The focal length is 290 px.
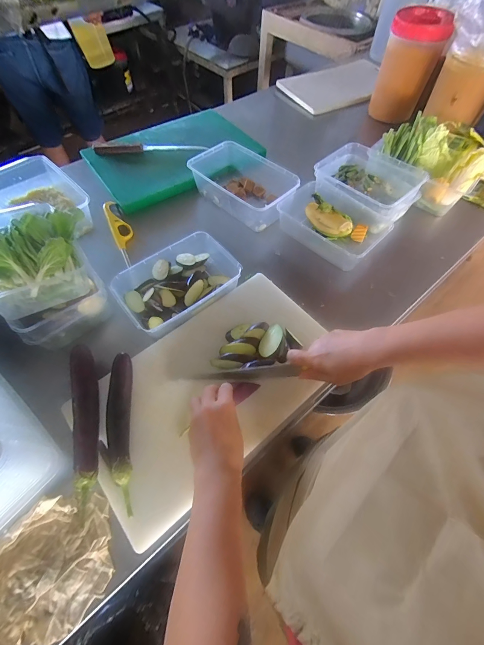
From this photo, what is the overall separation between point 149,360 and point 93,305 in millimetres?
149

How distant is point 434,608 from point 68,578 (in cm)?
42.1

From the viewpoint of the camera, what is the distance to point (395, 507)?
180 millimetres

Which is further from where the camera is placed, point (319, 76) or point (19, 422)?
point (319, 76)

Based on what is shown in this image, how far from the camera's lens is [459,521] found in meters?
0.159

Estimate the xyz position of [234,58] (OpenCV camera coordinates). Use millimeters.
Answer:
(-53, -1806, 1953)

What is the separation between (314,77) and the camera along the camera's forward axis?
1154mm

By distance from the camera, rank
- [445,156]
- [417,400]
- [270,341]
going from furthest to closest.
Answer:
[445,156]
[270,341]
[417,400]

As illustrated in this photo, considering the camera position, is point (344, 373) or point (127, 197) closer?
point (344, 373)

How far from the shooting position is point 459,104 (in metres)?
0.826

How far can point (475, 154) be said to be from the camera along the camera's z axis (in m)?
0.683

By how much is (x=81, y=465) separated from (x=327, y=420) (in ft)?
3.265

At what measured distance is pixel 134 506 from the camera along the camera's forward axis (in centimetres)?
38.8

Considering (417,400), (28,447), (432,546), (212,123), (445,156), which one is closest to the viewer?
(432,546)

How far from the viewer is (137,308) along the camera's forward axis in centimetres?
54.1

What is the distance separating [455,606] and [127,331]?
23.69 inches

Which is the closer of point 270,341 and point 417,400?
point 417,400

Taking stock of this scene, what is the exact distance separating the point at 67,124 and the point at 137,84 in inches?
31.78

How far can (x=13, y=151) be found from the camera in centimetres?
183.9

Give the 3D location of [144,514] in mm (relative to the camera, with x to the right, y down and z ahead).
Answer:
(-133, 262, 389)

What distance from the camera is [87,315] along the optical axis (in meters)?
0.517

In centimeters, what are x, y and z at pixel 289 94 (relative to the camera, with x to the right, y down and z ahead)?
(18.5, -88.5, 110.7)

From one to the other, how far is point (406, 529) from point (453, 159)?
89.7 cm
